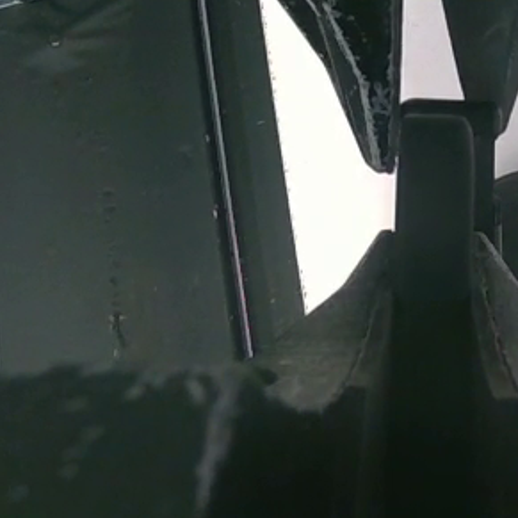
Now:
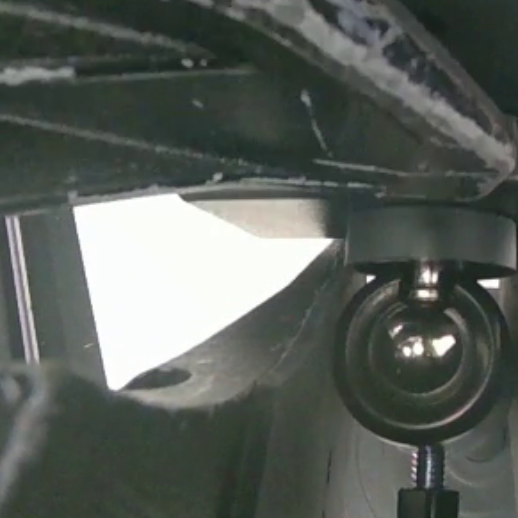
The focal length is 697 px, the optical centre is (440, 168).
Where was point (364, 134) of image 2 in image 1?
moved
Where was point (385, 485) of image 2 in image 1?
hidden
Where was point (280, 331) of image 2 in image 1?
on the gripper
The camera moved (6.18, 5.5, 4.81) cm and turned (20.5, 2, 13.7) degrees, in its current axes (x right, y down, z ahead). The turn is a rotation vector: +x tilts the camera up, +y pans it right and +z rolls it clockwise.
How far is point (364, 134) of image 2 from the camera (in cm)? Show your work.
Same point in image 1: it moved, so can't triangulate
Estimated depth ≈ 7.9 cm
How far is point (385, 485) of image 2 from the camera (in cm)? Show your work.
Same point in image 1: hidden, so can't triangulate
Estimated depth ≈ 25.2 cm
